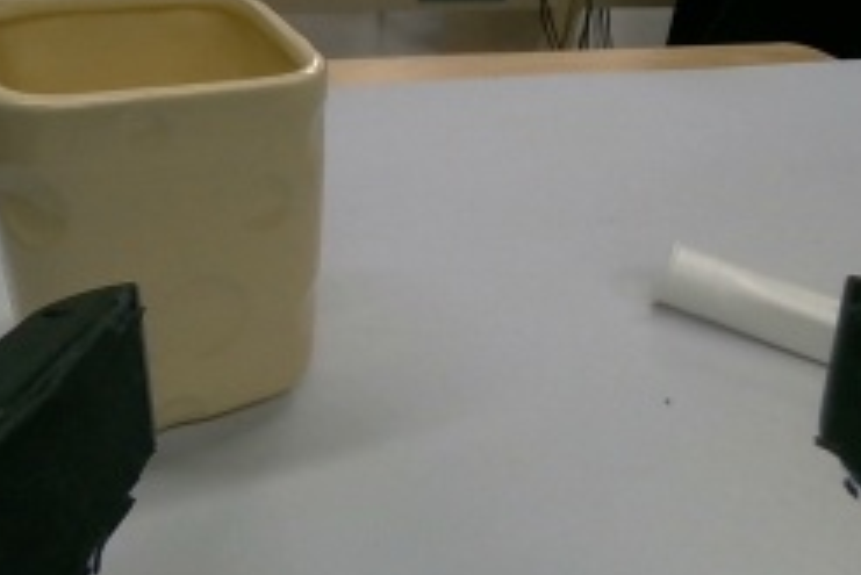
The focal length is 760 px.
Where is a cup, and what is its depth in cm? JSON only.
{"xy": [172, 196], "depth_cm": 18.0}
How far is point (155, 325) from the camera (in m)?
0.20
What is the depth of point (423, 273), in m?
0.31
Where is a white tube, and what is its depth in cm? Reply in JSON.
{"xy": [754, 304], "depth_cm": 29.0}
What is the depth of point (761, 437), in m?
0.26
